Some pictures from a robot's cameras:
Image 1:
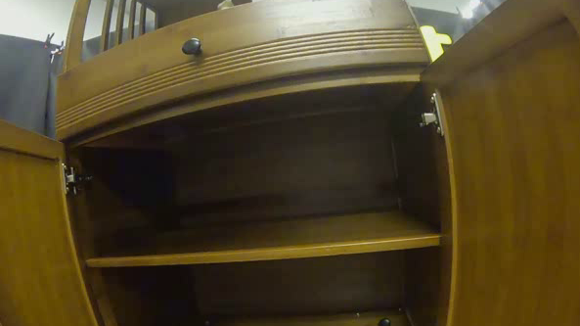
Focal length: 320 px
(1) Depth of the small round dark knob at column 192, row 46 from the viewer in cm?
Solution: 37.5 centimetres
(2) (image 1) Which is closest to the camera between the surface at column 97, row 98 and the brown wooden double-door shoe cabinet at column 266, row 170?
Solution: the surface at column 97, row 98
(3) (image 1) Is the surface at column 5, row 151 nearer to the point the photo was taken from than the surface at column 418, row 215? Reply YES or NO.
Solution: YES
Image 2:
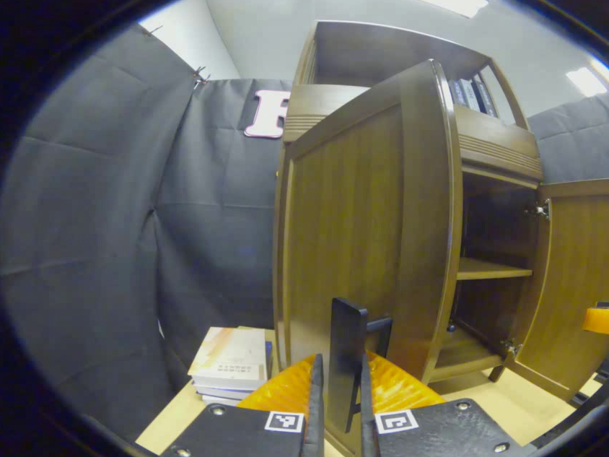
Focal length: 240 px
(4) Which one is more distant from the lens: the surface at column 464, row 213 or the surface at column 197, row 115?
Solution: the surface at column 197, row 115
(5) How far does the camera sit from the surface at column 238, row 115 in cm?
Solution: 93.8 centimetres
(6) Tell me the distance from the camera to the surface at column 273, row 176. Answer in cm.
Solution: 92.0 centimetres
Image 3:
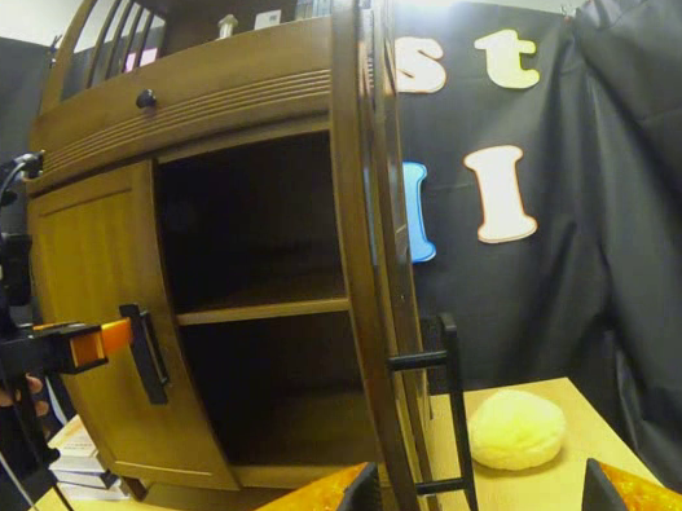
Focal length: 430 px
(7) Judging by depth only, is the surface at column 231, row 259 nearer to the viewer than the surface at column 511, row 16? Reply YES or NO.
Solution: YES
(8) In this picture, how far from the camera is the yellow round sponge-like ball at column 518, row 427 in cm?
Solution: 53.3 centimetres
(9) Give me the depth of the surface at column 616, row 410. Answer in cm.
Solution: 87.0 centimetres
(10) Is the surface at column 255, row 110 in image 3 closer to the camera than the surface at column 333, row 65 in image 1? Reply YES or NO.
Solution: NO
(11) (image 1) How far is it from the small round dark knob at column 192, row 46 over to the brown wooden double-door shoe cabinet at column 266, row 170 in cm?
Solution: 42.0 centimetres
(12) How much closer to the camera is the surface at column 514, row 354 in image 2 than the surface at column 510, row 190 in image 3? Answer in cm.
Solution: 75.3 centimetres
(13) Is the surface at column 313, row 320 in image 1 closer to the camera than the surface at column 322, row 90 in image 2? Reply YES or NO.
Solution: NO
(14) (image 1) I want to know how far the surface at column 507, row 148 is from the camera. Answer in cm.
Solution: 20.1 centimetres
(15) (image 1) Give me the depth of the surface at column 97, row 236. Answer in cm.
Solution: 45.1 centimetres
